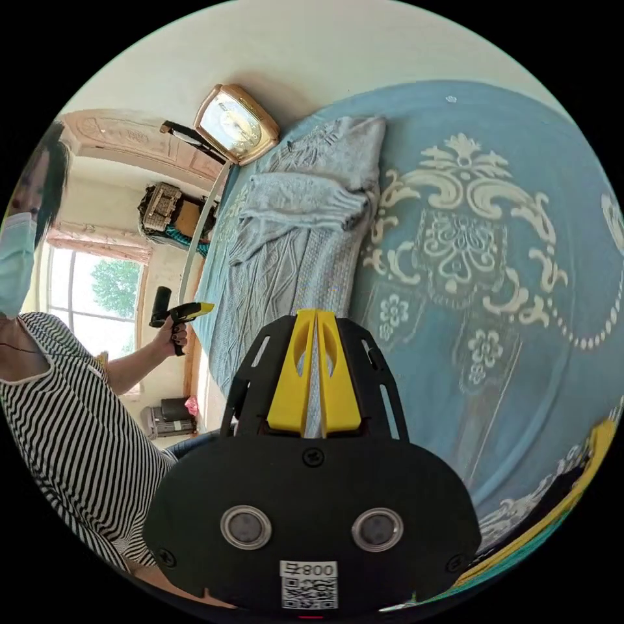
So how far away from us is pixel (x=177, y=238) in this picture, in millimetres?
1646
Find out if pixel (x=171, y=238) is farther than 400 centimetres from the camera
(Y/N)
N
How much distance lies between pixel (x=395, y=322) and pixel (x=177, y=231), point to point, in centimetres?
238.1
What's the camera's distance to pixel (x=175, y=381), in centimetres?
271.5
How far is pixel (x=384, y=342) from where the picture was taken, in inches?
7.8
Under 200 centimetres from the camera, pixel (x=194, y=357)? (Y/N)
N
